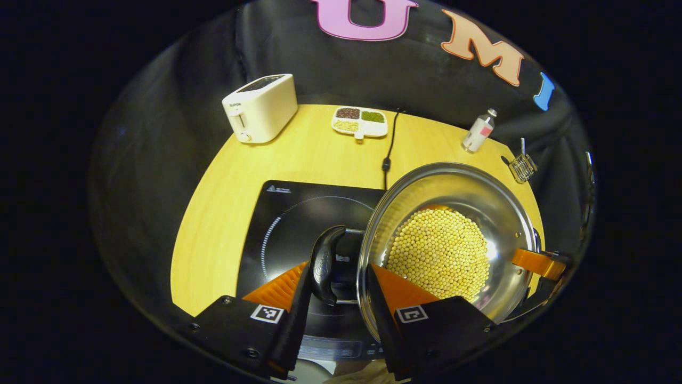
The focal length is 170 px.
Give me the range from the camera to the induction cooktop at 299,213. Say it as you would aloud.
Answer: Ten inches
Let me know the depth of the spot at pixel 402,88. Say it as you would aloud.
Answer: Eighteen inches
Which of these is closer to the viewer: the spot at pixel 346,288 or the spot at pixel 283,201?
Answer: The spot at pixel 346,288
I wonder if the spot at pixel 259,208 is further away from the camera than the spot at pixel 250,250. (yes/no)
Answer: Yes
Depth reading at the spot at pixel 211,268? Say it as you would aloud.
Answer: Nine inches
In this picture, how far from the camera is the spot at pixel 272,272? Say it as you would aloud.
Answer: Eight inches
